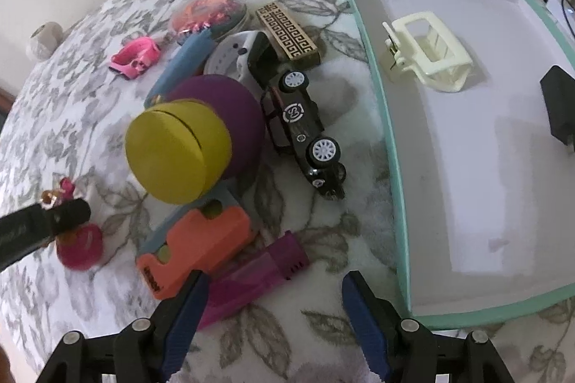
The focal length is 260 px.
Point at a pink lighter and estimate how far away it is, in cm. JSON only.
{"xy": [240, 286], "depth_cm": 12.2}
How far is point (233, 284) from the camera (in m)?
0.123
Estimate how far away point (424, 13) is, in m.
0.106
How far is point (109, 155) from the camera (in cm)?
18.5
